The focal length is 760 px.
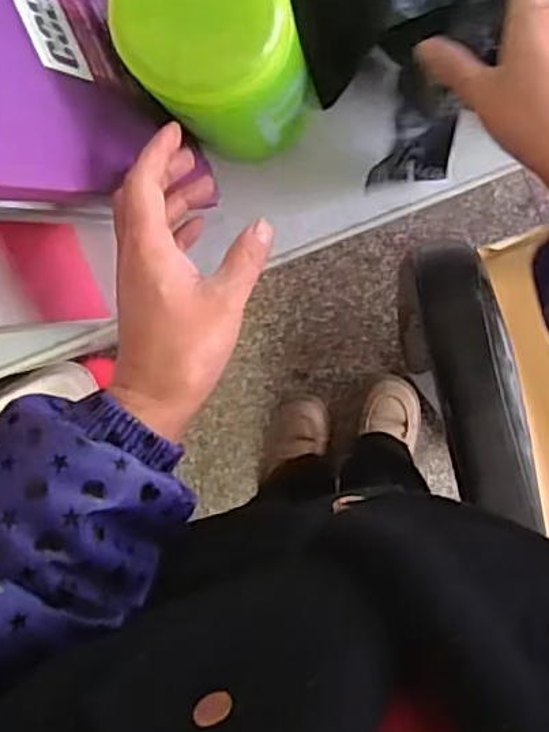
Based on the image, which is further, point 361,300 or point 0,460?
point 361,300

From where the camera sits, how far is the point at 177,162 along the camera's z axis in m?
0.422

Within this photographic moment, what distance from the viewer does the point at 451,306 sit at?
1.980ft

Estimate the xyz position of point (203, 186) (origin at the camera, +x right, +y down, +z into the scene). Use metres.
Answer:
(-0.038, -0.102, 0.428)

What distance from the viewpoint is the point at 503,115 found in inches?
14.27

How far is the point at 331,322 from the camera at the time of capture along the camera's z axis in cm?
126.8

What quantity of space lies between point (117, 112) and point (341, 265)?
83.2 centimetres

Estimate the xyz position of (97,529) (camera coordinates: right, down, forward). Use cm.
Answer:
(-7.3, 6.8, 34.1)

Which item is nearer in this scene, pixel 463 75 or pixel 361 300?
pixel 463 75

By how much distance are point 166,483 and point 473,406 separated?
0.339 m

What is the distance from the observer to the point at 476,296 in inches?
23.46

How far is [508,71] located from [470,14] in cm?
8.5

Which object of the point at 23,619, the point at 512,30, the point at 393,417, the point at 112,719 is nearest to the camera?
the point at 112,719

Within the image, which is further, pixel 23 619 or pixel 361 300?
pixel 361 300

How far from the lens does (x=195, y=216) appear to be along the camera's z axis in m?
0.439

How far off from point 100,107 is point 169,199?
0.072 m

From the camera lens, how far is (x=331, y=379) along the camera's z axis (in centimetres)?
128.5

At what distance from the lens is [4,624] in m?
0.317

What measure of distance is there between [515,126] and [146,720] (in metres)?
0.299

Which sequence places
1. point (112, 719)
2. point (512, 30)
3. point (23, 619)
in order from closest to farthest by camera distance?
1. point (112, 719)
2. point (23, 619)
3. point (512, 30)

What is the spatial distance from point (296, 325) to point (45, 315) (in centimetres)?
82.2

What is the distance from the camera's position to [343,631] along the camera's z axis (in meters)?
0.226

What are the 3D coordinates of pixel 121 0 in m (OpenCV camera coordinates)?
(-0.074, -0.182, 0.378)
